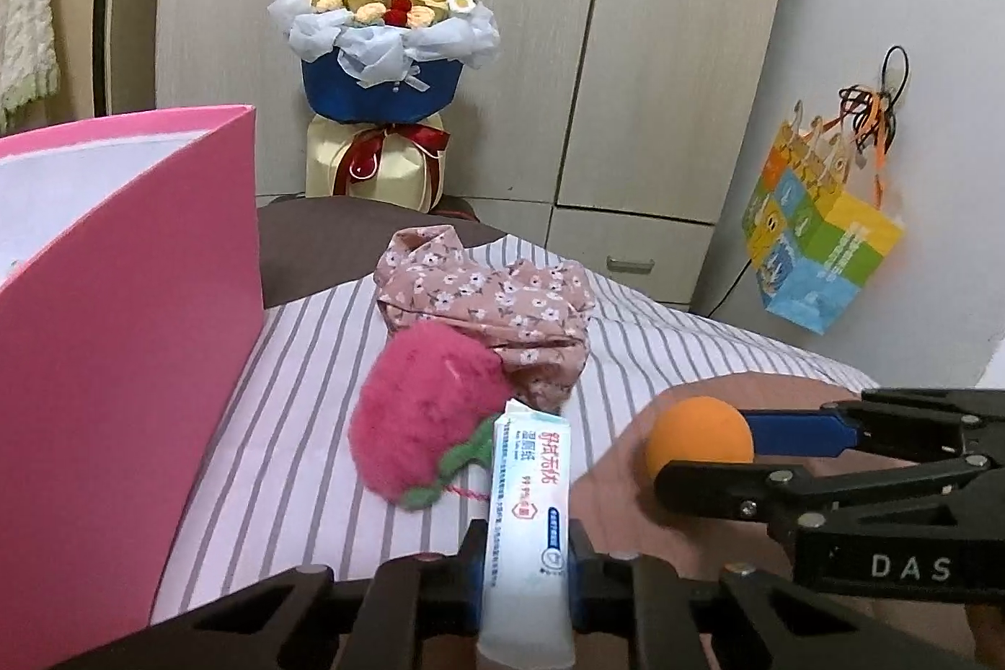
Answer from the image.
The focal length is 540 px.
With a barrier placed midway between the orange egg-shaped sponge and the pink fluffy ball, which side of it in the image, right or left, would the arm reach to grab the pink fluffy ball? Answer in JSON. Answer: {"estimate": "left"}
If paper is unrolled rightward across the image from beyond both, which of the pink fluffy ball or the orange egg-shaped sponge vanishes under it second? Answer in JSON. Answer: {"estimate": "the orange egg-shaped sponge"}
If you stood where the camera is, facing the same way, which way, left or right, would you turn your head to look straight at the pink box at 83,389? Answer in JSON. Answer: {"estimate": "left"}
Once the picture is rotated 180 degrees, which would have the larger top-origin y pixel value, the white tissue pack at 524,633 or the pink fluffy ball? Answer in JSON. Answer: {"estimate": "the pink fluffy ball"}
